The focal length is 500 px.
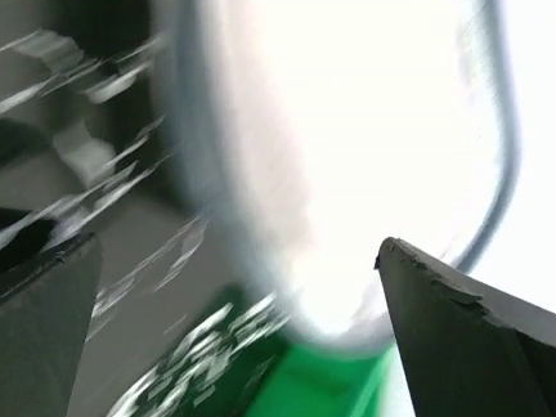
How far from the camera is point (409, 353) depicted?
0.13 meters

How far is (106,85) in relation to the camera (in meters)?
0.15

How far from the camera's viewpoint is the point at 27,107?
124mm

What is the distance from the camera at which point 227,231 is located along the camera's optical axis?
0.23m

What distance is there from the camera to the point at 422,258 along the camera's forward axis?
0.13m

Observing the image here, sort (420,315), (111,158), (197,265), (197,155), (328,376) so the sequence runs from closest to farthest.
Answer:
(420,315)
(111,158)
(197,155)
(197,265)
(328,376)

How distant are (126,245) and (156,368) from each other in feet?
0.22

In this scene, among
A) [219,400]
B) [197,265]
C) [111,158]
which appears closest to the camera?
[111,158]

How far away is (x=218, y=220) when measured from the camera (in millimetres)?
223

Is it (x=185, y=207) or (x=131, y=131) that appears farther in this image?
(x=185, y=207)

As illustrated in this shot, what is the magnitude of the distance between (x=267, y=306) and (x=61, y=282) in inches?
7.52

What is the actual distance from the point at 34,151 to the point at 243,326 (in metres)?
0.17

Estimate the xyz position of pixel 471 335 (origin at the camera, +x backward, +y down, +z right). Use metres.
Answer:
(-0.093, 0.023, 0.035)

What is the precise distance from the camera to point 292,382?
31.9cm

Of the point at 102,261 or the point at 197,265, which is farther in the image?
the point at 197,265

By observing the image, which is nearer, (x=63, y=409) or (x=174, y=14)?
(x=63, y=409)

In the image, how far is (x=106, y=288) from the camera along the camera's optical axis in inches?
6.70

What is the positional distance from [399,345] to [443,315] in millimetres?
33

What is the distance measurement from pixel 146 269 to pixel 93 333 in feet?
0.10

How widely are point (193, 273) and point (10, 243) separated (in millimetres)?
95

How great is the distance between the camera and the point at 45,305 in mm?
107

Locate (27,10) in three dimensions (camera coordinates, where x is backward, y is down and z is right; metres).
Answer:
(-0.117, -0.049, -0.062)

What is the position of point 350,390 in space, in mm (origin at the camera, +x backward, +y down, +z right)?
(-315, 111, 44)
